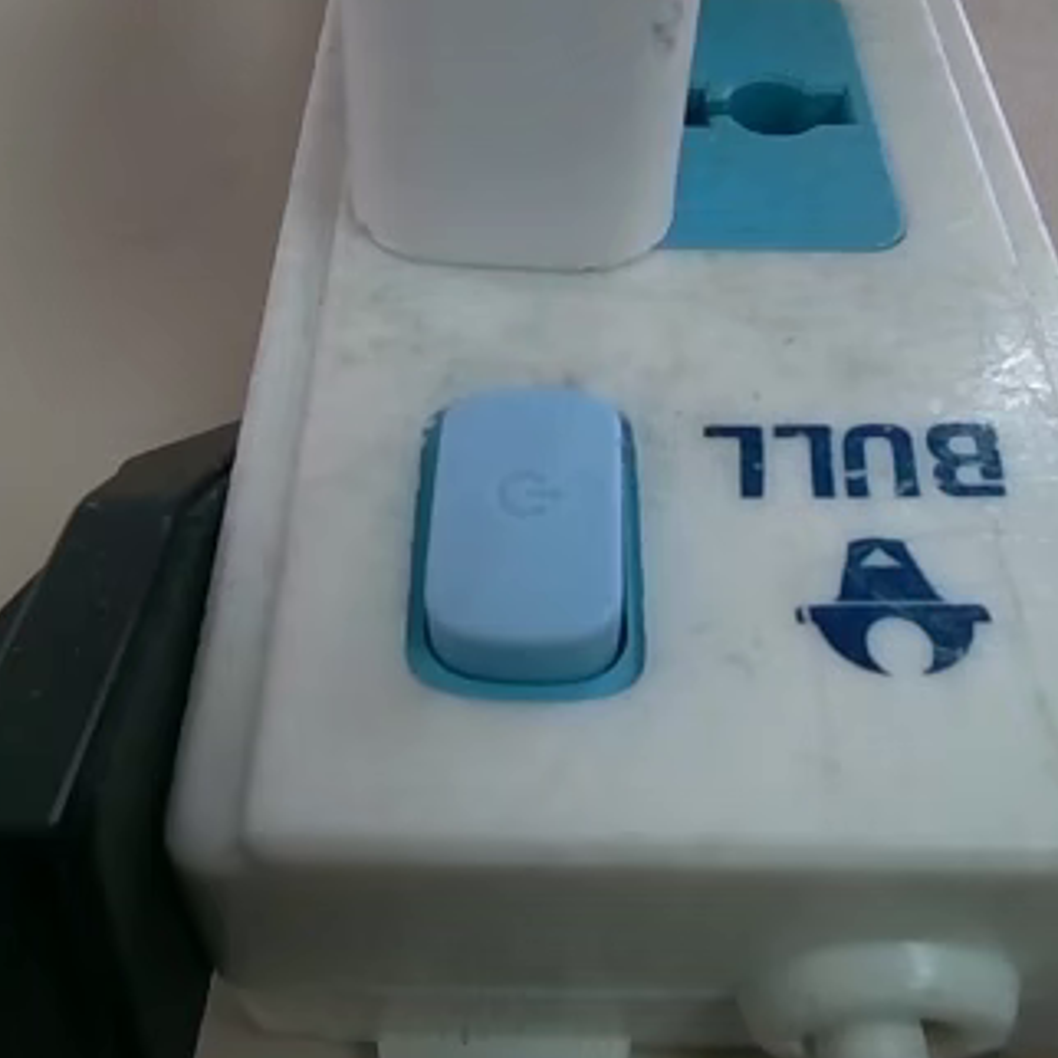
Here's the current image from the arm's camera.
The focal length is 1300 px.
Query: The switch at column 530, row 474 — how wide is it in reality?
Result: 1.1 centimeters
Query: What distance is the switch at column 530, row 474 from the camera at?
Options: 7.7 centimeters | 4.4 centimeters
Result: 7.7 centimeters
